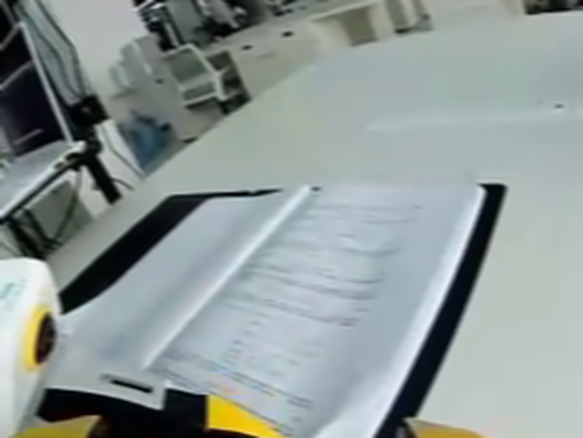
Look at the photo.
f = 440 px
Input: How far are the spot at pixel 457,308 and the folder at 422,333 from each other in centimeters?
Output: 3.1 centimetres
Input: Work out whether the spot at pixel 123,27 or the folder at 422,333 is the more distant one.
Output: the spot at pixel 123,27
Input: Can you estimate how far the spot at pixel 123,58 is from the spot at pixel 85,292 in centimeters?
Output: 398.4 centimetres
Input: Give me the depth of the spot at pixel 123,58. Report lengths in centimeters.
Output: 383.1 centimetres
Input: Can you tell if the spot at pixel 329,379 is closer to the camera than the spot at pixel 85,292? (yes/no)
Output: yes
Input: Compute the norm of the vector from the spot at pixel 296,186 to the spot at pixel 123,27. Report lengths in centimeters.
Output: 463.7 centimetres
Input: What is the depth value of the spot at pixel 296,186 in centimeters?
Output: 50.3 centimetres
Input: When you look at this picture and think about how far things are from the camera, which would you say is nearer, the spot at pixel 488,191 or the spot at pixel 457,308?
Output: the spot at pixel 457,308
